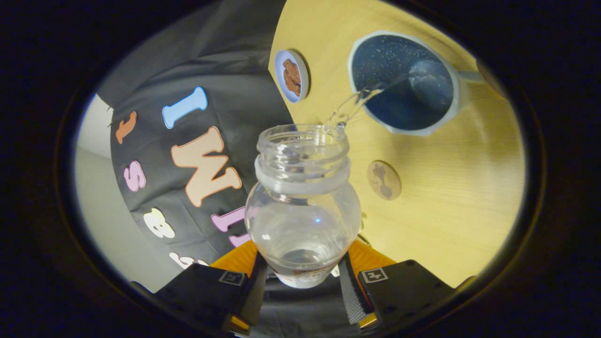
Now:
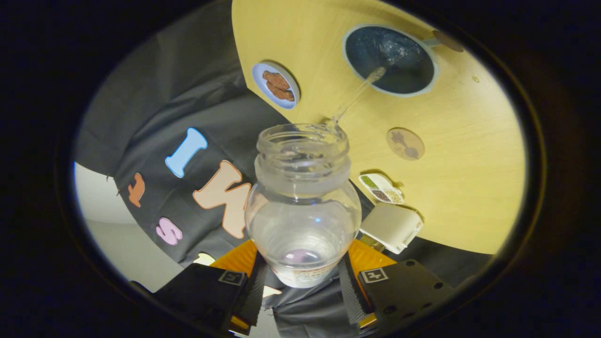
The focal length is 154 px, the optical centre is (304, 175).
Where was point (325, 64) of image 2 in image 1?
[343, 70]
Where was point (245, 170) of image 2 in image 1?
[230, 144]
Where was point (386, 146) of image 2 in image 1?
[365, 175]
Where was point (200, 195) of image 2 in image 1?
[177, 151]
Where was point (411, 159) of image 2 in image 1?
[382, 197]
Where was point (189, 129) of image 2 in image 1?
[198, 88]
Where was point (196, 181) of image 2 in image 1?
[180, 137]
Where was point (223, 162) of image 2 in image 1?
[212, 128]
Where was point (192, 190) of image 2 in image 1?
[173, 144]
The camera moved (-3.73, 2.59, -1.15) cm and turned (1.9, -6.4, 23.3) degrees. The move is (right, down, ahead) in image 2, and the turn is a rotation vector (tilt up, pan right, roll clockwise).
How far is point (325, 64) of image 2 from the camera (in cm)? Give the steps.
Same point in image 1: (343, 70)
Lens distortion: too large to triangulate
Depth: about 21.6 cm
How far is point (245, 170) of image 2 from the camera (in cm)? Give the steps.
Same point in image 1: (230, 144)
Lens distortion: too large to triangulate
Depth: about 68.7 cm
